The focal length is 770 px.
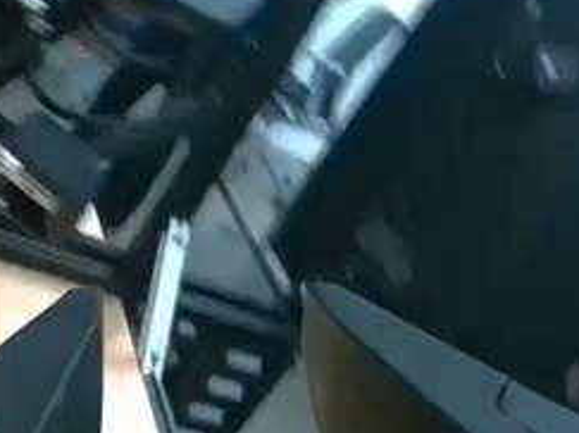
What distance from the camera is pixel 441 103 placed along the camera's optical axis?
116.45 inches

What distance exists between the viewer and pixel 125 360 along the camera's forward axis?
70.9 cm

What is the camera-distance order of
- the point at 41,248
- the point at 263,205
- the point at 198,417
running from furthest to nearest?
the point at 263,205, the point at 198,417, the point at 41,248

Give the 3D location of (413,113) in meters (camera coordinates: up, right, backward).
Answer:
(0.397, 0.453, -3.063)

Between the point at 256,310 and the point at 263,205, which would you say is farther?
the point at 263,205

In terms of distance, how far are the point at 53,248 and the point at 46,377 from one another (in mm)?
724

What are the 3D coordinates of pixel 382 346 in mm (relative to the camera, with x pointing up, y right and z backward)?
(-14, 10, -89)

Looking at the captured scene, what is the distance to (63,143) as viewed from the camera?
303 millimetres

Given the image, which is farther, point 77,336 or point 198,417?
point 198,417

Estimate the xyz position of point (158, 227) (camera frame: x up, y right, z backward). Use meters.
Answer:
(-0.011, -0.132, -0.766)

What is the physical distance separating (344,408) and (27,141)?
0.772ft

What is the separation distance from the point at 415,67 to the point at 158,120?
2518 mm

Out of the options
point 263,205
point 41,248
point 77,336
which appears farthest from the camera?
point 263,205

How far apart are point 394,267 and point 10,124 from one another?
2.045ft

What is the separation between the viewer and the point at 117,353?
2.336ft

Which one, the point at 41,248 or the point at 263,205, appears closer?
the point at 41,248

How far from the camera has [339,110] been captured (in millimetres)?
3905

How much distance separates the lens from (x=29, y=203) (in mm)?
322

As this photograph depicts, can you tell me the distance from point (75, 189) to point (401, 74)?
2974 mm

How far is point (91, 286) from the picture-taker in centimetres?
77.7

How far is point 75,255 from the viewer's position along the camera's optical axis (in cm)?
77.7

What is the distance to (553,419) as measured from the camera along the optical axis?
7.4 cm

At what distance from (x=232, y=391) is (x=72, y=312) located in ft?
2.730
